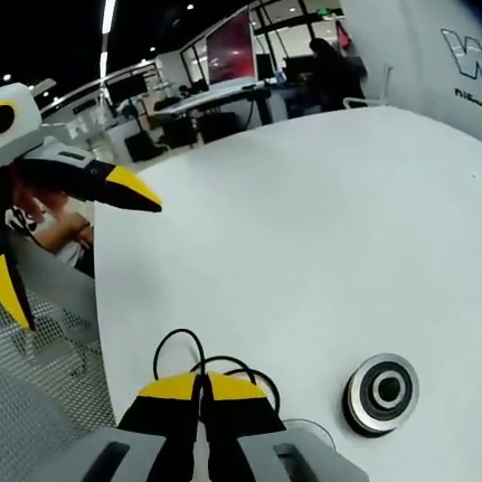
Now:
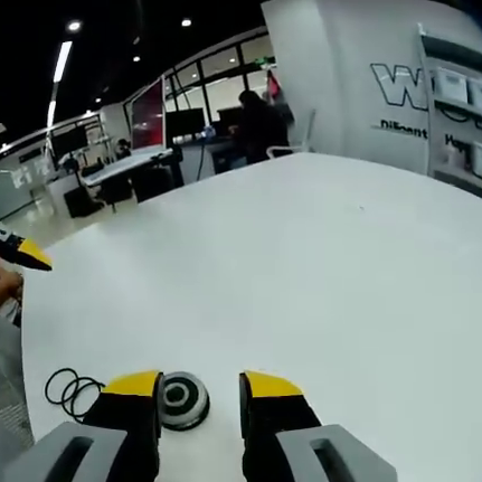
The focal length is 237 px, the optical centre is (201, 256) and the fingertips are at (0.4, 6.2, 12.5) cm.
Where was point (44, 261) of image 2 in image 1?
[146, 195]
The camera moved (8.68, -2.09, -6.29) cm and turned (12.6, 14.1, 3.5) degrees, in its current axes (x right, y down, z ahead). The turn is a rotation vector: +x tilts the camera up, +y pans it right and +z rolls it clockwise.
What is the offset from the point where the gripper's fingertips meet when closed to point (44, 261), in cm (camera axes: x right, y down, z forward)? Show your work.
Match in image 1: (146, 195)
Lens distortion: too large to triangulate
Depth by eye: about 21.7 cm
Right of the camera: about -17.2 cm
Down from the camera: about 0.5 cm
From the fingertips = (right, down, depth) - fingertips = (-17.2, 0.5, 21.7) - (0.4, 6.2, 12.5) = (-17.6, -5.7, 9.2) cm
Between the fingers? no
